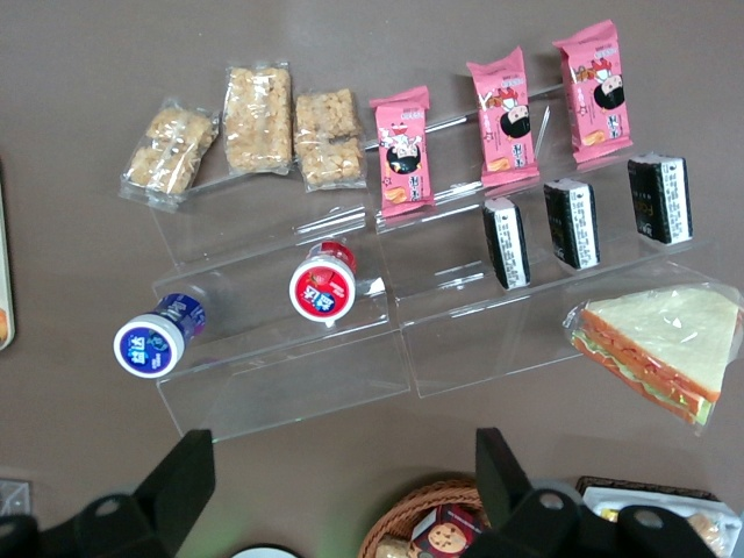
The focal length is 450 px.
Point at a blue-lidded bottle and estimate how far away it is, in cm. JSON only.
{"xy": [151, 345], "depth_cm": 38.7}
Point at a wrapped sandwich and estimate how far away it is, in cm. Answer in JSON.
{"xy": [656, 343], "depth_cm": 33.8}
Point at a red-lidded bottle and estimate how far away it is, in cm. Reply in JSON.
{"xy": [322, 287], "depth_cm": 37.4}
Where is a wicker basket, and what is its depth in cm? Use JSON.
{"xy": [436, 523], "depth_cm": 56.1}
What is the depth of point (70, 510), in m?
0.64
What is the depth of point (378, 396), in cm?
43.3
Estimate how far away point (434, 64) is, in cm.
48.2
